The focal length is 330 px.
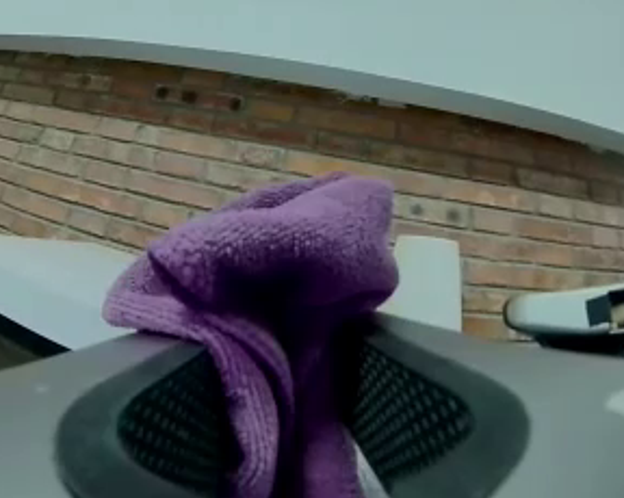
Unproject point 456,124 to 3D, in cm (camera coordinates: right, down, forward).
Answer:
(35.2, -28.1, 72.0)

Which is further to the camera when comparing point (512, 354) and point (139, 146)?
point (139, 146)

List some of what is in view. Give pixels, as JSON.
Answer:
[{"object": "purple cloth", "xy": [287, 358]}]

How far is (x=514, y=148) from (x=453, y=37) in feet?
1.042

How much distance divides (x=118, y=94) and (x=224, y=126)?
31.1cm

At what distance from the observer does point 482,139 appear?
2.374 feet

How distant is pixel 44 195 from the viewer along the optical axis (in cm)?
67.3

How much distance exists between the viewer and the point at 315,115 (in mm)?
705

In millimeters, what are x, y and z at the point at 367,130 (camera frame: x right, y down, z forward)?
(130, -263, 710)

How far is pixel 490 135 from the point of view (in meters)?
0.724

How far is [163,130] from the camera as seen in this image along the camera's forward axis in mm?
688

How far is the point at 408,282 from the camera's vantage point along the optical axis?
56.9cm

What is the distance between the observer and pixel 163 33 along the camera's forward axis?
549mm

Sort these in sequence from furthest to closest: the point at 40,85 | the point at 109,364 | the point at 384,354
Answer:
1. the point at 40,85
2. the point at 384,354
3. the point at 109,364

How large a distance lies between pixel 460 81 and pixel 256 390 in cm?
68.4

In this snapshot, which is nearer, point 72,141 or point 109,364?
point 109,364

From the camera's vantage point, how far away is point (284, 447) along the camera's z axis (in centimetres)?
11.2

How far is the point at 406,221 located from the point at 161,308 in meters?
0.671
